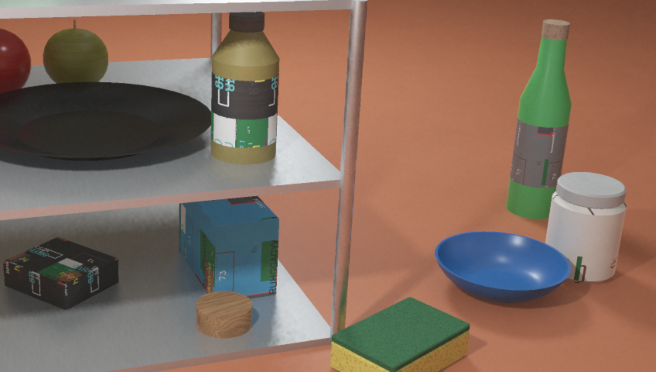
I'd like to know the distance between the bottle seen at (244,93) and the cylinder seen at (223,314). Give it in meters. 0.197 meters.
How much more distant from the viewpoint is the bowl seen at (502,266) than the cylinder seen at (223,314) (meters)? 0.175 meters.
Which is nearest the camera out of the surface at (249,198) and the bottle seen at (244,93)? The bottle seen at (244,93).
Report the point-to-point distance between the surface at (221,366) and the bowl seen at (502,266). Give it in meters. 0.349 meters.
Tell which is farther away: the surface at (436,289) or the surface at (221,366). The surface at (436,289).
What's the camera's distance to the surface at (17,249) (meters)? 1.040 meters.
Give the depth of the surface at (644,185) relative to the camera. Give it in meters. 1.337 meters.
